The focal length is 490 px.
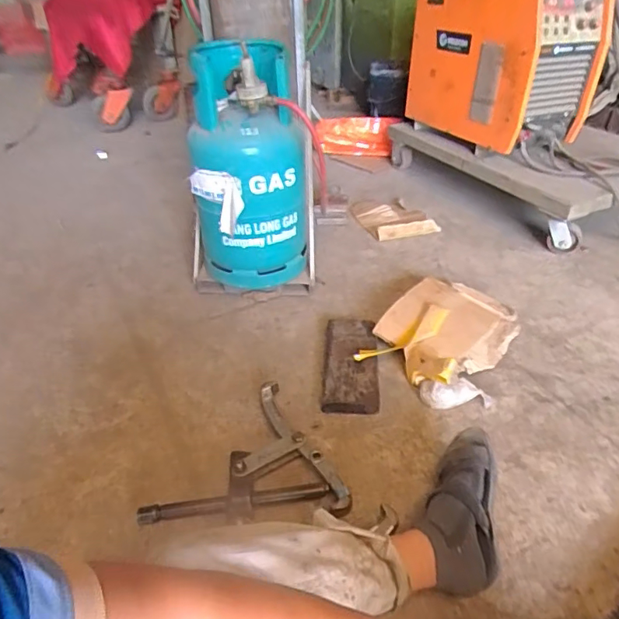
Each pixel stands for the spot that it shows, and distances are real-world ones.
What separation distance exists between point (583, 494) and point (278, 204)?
891 mm

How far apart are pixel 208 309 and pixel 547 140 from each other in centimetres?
133.4

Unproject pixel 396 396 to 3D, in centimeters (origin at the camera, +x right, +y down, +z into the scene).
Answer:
(19.4, 19.4, 108.4)

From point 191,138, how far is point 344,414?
29.16 inches

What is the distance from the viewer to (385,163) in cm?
226.2

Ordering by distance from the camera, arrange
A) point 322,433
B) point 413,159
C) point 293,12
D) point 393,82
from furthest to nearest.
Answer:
point 393,82 > point 413,159 > point 293,12 > point 322,433

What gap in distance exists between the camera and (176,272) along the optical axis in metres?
1.55

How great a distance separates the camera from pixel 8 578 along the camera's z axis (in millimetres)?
242

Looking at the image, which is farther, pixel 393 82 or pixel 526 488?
pixel 393 82

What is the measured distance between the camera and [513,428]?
39.18 inches

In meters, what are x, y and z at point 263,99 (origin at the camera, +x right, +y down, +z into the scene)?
(-0.104, -0.471, 1.092)

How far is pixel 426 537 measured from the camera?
27.41 inches

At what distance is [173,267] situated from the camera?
1575 millimetres

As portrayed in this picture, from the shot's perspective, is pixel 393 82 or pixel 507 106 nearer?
pixel 507 106

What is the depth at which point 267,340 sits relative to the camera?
1256 millimetres

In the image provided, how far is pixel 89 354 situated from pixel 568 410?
111.2 cm

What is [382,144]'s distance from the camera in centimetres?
240.1

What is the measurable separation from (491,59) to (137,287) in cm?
133.9

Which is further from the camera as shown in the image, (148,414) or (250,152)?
(250,152)

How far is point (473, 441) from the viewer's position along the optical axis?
2.825 feet

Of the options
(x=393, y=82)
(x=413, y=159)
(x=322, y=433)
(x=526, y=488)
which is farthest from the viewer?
(x=393, y=82)

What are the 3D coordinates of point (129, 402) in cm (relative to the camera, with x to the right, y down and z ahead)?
(-39.6, 20.4, 107.2)

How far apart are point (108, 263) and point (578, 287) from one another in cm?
143.4
